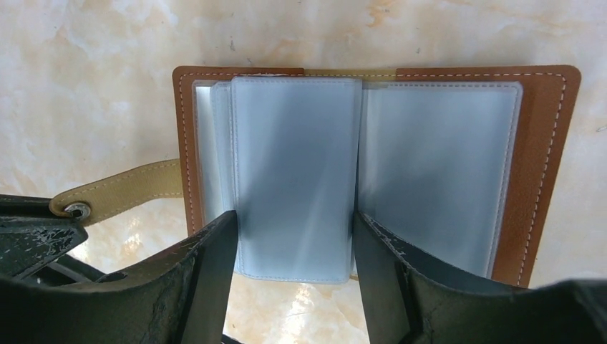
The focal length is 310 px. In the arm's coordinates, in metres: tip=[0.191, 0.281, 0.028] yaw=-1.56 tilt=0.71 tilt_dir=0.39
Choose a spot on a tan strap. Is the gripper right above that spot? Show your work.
Tan strap: pixel (150, 182)
Going straight down, the gripper lands at: (295, 216)
Gap right in the image ≈ -0.067 m
Gap up in the image ≈ 0.016 m
Image right, in the arm's axes = (cos(yaw), sin(yaw)) = (cos(-1.56), sin(-1.56)) = (0.011, -1.000)
Image up, in the arm's axes = (-sin(yaw), cos(yaw)) = (1.000, 0.011)
Move = gap right × image right + gap up × image up = -0.067 × (0.011, -1.000) + 0.016 × (1.000, 0.011) = (0.015, 0.067) m
New position = tip + move = (0.191, 0.281) + (0.015, 0.067) = (0.206, 0.348) m
Length of the move = √(0.015² + 0.067²) = 0.069 m
Lined up (within 0.02 m)? 0.069 ≥ 0.02, so no
